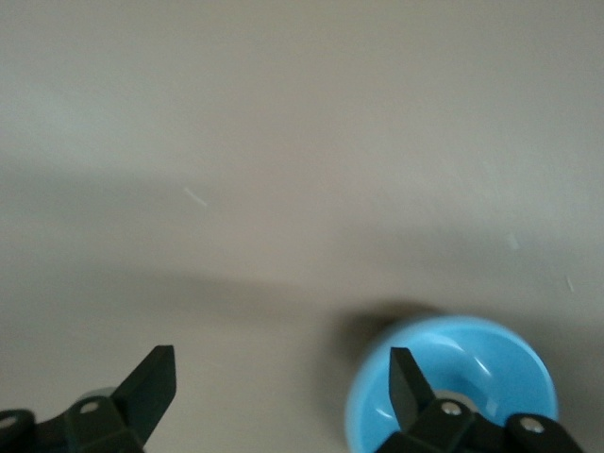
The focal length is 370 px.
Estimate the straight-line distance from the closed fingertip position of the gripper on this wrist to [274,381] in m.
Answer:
0.13

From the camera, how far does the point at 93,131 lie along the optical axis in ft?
0.84

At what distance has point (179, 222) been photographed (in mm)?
264

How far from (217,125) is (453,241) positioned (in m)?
0.19

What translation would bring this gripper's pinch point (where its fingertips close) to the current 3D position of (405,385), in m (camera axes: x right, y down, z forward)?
(0.045, -0.009, -0.040)

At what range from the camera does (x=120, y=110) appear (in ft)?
0.83

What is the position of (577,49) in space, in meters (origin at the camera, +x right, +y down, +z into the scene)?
(0.193, -0.128, 0.257)

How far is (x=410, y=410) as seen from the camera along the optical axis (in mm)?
119

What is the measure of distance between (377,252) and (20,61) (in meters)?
0.28

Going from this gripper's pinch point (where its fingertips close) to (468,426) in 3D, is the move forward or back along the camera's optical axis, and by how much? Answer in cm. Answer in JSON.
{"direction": "back", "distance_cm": 6.6}

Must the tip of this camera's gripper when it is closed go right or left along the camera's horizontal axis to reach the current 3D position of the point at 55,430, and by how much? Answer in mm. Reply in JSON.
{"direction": "left", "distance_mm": 61}

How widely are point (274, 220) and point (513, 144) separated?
0.18 meters

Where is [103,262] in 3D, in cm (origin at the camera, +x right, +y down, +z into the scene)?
(-14.8, 2.4, 26.6)

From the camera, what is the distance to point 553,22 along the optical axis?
25.5cm

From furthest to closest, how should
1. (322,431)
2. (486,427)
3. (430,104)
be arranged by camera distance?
(322,431), (430,104), (486,427)

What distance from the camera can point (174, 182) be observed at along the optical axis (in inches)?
10.26

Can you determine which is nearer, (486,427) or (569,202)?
(486,427)

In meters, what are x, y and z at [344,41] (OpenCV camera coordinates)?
(0.028, -0.132, 0.253)

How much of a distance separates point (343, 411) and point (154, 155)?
239 millimetres

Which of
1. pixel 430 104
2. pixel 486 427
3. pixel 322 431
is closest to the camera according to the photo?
pixel 486 427

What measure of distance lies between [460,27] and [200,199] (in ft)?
0.72

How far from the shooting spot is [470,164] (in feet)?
0.87

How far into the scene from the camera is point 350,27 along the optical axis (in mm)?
252

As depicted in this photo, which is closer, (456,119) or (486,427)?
(486,427)

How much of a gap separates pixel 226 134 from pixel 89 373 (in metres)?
0.21

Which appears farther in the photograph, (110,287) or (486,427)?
(110,287)

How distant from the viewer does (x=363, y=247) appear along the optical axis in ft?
0.88
